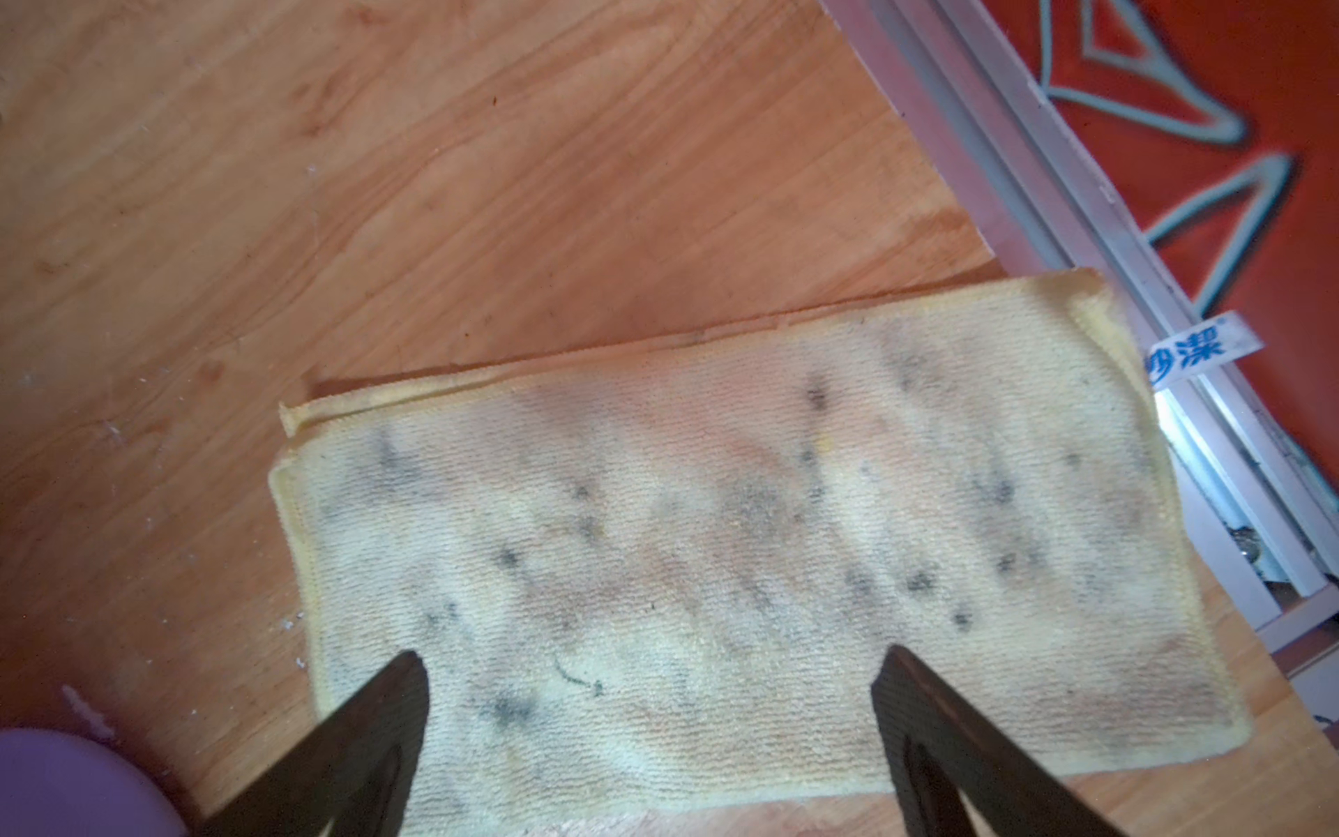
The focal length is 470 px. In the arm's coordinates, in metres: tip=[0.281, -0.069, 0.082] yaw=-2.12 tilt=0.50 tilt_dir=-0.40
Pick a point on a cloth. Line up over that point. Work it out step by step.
Cloth: pixel (653, 536)
Going straight down, the gripper lands at: (675, 572)
Error right in the picture ≈ -0.008 m
Error up in the picture ≈ 0.011 m
Picture right, in the arm's axes = (cos(yaw), sin(yaw)) = (cos(-2.12), sin(-2.12)) = (-0.522, -0.853)
Picture up, in the arm's axes = (-sin(yaw), cos(yaw)) = (0.853, -0.522)
Move = error right · picture right + error up · picture up = -0.008 · (-0.522, -0.853) + 0.011 · (0.853, -0.522) = (0.014, 0.001) m
Goal = tip + move = (0.281, -0.069) + (0.014, 0.001) = (0.295, -0.068) m
Length of the move = √(0.014² + 0.001²) = 0.014 m
Lined up before the move (within 0.02 m)? 0.014 < 0.02, so yes
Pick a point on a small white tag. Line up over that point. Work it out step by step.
Small white tag: pixel (1164, 367)
Going straight down, the gripper lands at: (675, 572)
Error right in the picture ≈ 0.159 m
Error up in the picture ≈ 0.067 m
Picture right, in the arm's axes = (cos(yaw), sin(yaw)) = (cos(-2.12), sin(-2.12)) = (-0.522, -0.853)
Picture up, in the arm's axes = (-sin(yaw), cos(yaw)) = (0.853, -0.522)
Move = error right · picture right + error up · picture up = 0.159 · (-0.522, -0.853) + 0.067 · (0.853, -0.522) = (-0.026, -0.171) m
Goal = tip + move = (0.281, -0.069) + (-0.026, -0.171) = (0.255, -0.240) m
Length of the move = √((-0.026)² + (-0.171)²) = 0.173 m
Lined up before the move (within 0.02 m)? 0.173 ≥ 0.02, so no
